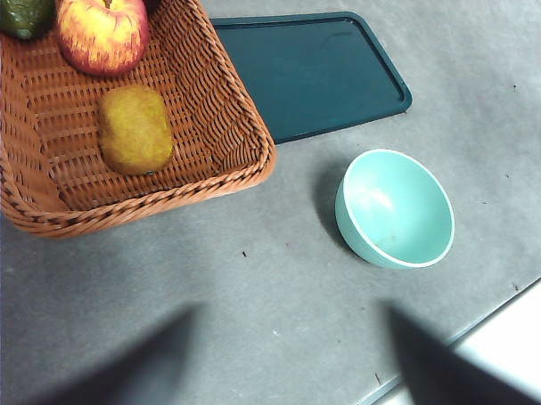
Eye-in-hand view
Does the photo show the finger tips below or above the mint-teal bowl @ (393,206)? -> Below.
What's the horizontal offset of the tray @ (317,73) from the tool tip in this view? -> Right: 3.0 cm.
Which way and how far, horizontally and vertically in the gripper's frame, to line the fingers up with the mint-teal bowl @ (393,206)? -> Right: 11.0 cm and down: 7.7 cm.
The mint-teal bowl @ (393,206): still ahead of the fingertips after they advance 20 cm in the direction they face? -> Yes.
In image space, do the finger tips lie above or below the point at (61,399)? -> Above.
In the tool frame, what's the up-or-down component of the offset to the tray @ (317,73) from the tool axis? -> Up: 5.9 cm.
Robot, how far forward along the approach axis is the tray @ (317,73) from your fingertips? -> 40.7 cm.
